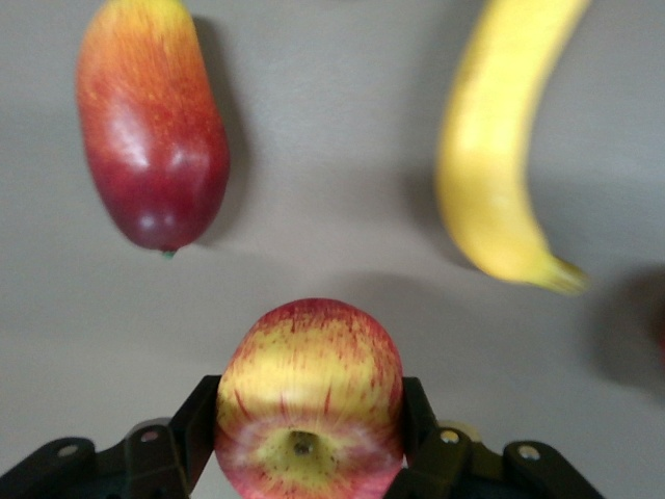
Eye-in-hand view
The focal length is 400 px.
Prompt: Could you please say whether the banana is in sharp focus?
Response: No, it's slightly blurry.

Prompt: Determine the additional camera distance of the point at (474, 27) over the apple at (309, 400).
Response: The point at (474, 27) sits 8.0 centimetres further back.

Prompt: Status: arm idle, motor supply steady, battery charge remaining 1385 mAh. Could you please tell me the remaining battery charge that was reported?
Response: 1385 mAh

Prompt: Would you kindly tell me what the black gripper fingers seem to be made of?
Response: They seem to be made of black plastic, with metal screws at the joints.

Prompt: Which one is more in the foreground, the point at (584, 312) or the point at (467, 246)?
Response: It looks like the point at (467, 246) is nearer.

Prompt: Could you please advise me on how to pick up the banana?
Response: Please grip it gently around the middle so that it isn't squashed or marked.

Prompt: Looking at this photo, what's the depth of the point at (375, 138)?
Response: Roughly 22.1 centimetres from the viewpoint.

